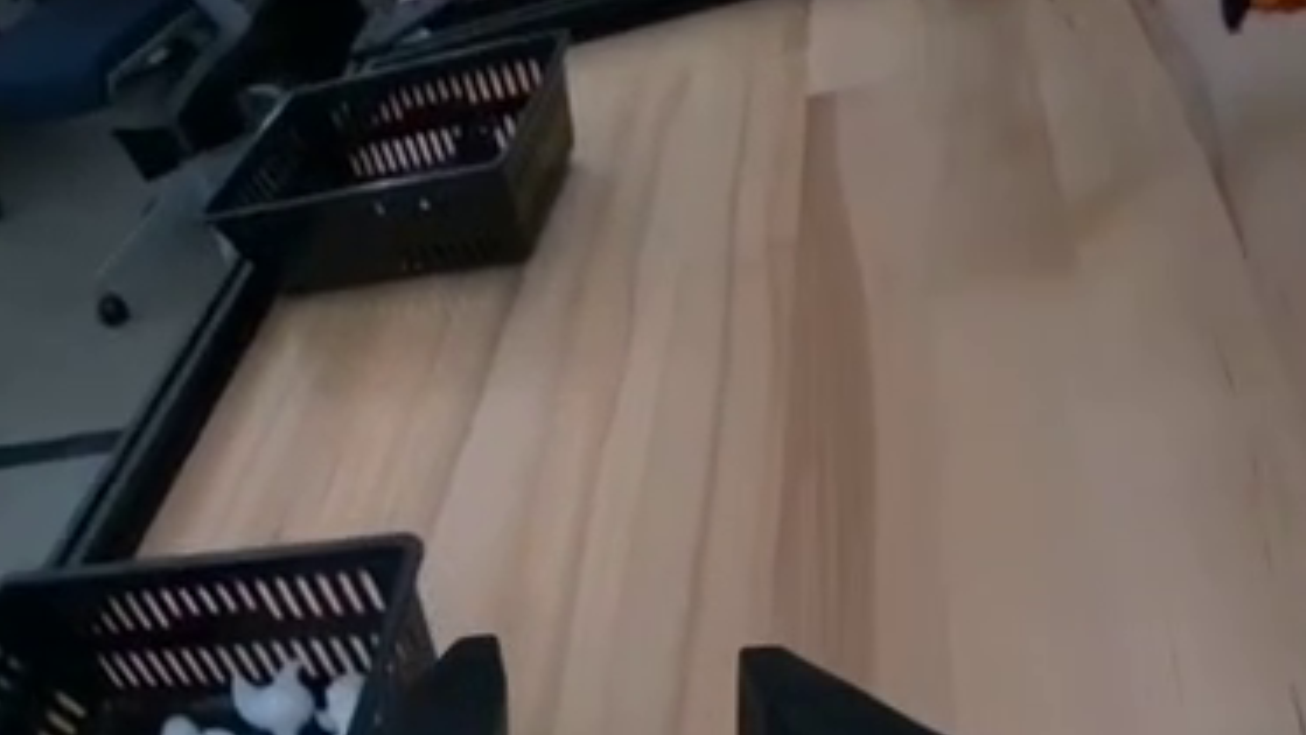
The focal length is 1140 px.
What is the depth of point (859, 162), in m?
0.445
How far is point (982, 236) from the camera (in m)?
0.389
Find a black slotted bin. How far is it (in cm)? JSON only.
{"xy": [456, 187], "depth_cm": 44.9}
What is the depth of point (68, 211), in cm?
302.8
